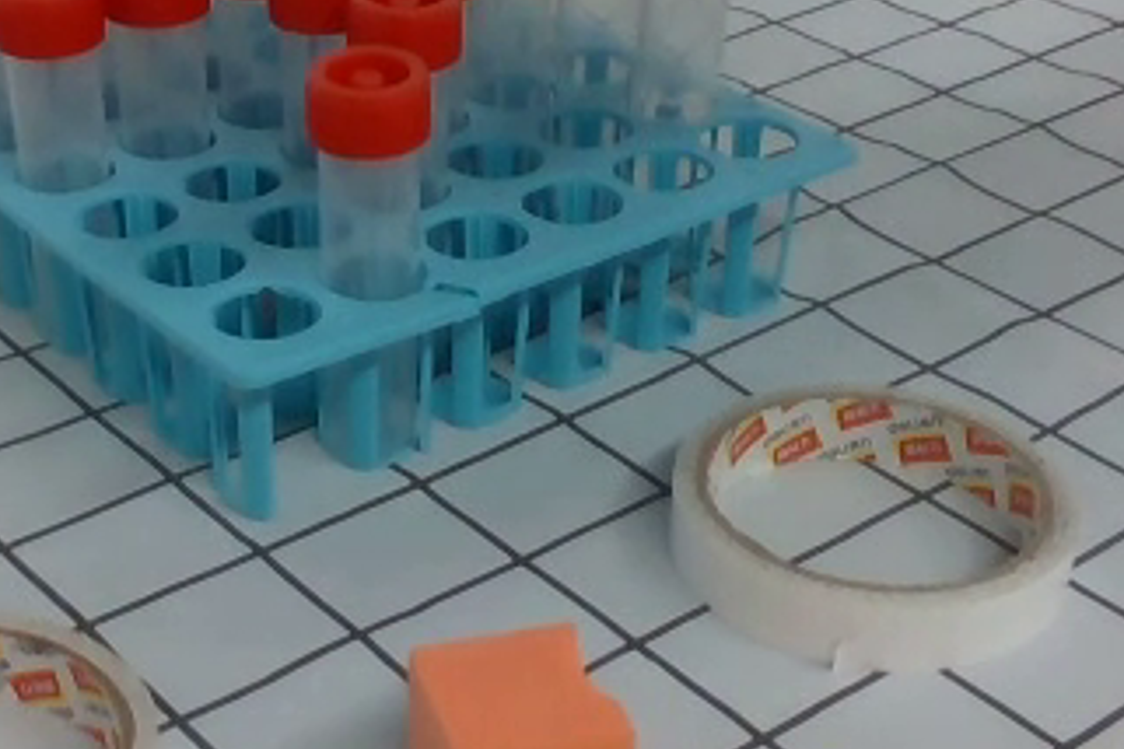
- From this vantage point, how far off is the white tape roll at <859, 628>? Answer in inches.
- Around 18.7 inches.
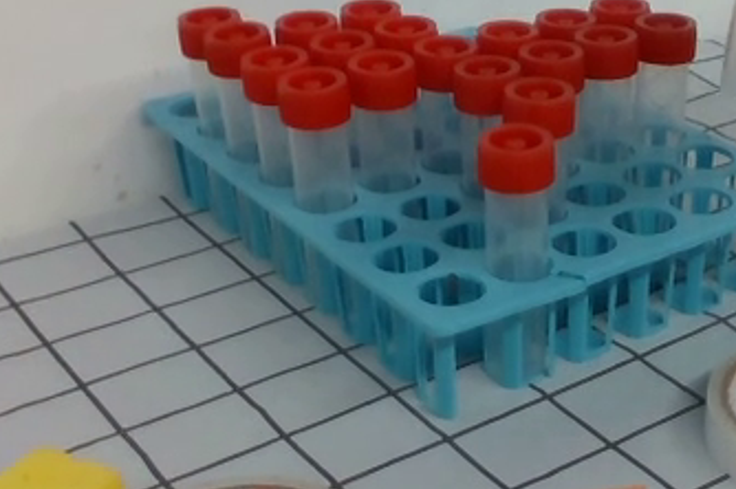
- From this vantage point, how far off is the red cap at <512, 157>? Answer in inches.
- Around 19.4 inches.
